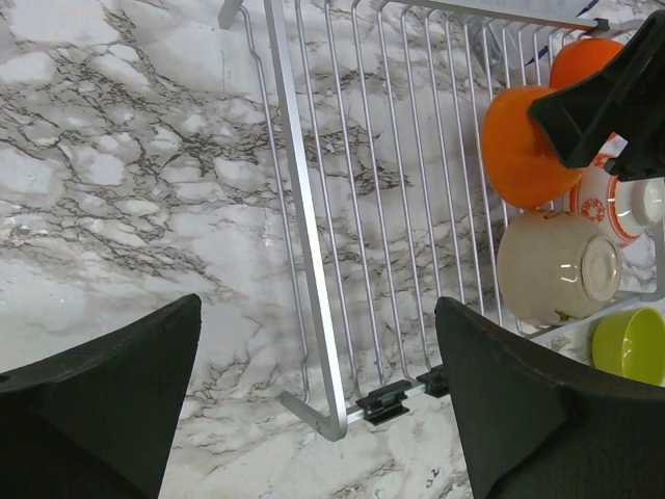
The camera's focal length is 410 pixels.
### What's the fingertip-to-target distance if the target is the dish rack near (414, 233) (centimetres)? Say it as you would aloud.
twenty-six centimetres

